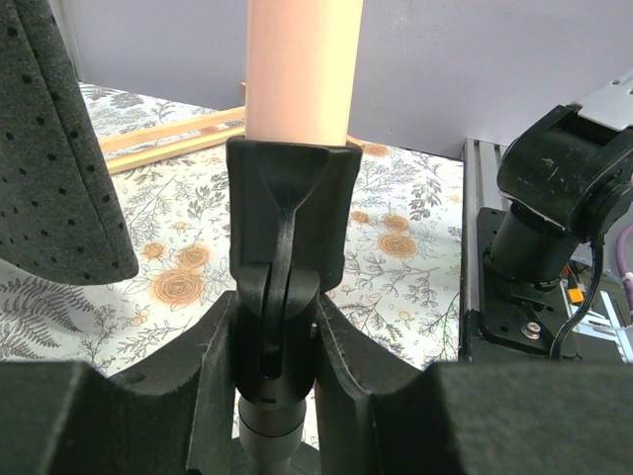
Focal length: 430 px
Seen from the camera, which is farther off, point (550,159) or point (257,228)?
point (550,159)
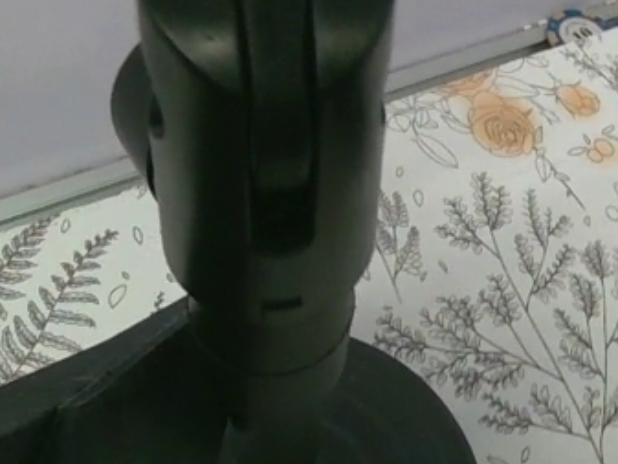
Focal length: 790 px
Seen from the camera, which is farther off, point (387,437) or point (239,87)?
point (387,437)
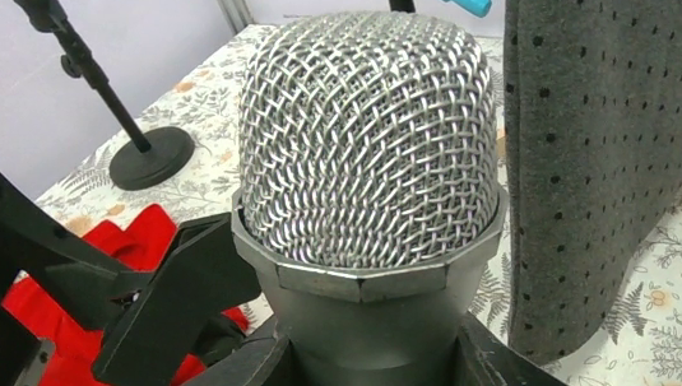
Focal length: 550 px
Seen from the camera, which is farther off, point (316,116) or point (492,54)?
point (492,54)
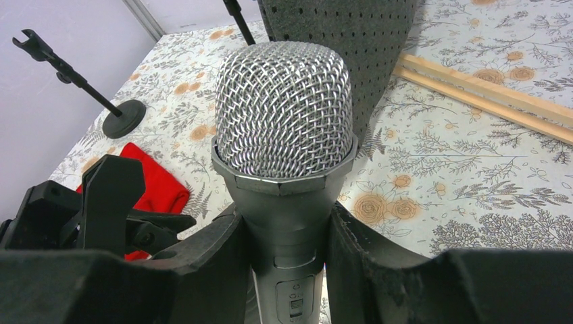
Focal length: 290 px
Seen from the camera, which is farther off, point (257,196) or point (316,30)?
point (316,30)
